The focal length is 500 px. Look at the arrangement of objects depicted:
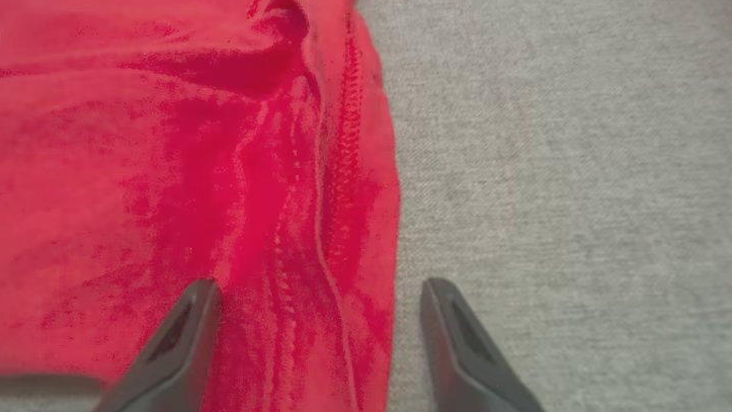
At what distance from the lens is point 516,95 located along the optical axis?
0.144m

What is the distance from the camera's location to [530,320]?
0.102 m

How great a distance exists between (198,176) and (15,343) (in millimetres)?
53

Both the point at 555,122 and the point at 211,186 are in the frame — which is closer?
the point at 211,186

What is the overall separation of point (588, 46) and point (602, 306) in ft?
0.287

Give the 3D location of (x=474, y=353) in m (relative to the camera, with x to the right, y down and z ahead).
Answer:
(0.018, 0.025, 0.084)

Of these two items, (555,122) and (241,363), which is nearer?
(241,363)

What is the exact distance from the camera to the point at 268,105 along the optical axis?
4.98 inches

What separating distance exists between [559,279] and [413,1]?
0.378ft

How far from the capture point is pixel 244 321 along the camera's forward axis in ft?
0.327

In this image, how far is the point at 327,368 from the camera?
0.094 m

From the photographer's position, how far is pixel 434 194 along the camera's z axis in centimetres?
12.3

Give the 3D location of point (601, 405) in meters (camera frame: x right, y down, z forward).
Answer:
(0.042, 0.036, 0.092)

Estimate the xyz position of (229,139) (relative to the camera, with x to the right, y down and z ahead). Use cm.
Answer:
(-3.4, -1.6, 12.0)

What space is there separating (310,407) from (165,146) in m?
0.068

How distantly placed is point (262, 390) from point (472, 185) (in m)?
0.068

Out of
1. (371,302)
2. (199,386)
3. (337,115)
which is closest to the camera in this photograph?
(199,386)

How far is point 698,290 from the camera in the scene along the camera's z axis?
0.106 m

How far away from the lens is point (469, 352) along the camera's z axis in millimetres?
84

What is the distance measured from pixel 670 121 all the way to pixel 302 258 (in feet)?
0.328

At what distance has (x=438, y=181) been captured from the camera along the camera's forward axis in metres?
0.125

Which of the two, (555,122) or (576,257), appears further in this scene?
(555,122)

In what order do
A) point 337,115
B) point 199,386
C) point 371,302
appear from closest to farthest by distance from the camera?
point 199,386
point 371,302
point 337,115
